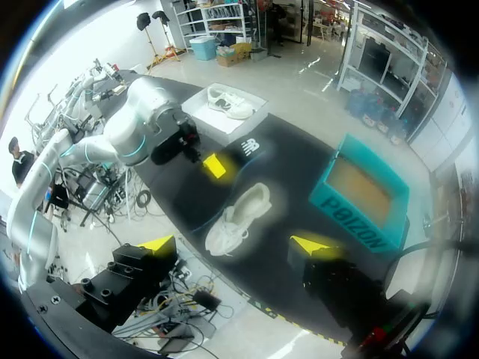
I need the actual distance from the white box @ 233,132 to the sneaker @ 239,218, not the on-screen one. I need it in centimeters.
Close to 33.4 centimetres.
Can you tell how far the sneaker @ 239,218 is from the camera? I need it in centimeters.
Maybe 49.5 centimetres.
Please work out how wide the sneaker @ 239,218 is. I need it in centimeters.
Approximately 9.8 centimetres.
